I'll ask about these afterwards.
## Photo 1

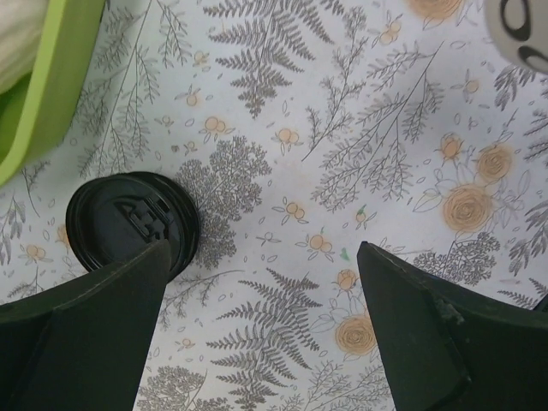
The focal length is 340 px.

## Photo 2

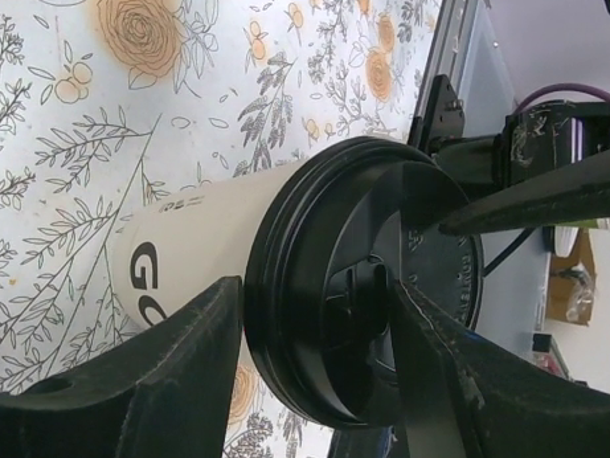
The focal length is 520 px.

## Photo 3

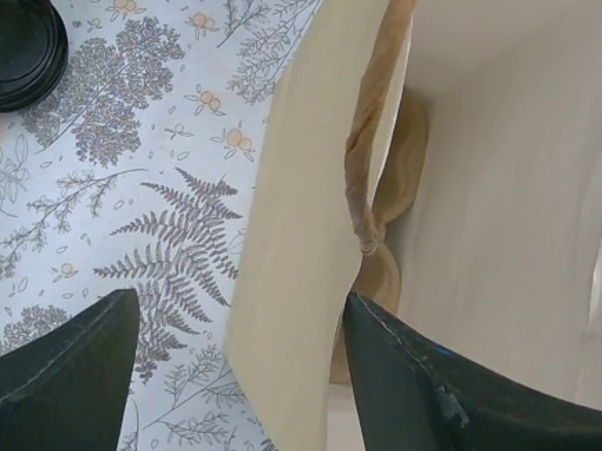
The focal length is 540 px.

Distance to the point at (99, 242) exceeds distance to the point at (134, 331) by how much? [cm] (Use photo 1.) 15.3 centimeters
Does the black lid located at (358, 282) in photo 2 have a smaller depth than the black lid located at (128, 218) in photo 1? Yes
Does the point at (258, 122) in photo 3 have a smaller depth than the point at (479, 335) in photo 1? No
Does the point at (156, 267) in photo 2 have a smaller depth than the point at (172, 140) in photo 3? Yes
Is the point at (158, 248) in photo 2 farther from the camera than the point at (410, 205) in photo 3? No
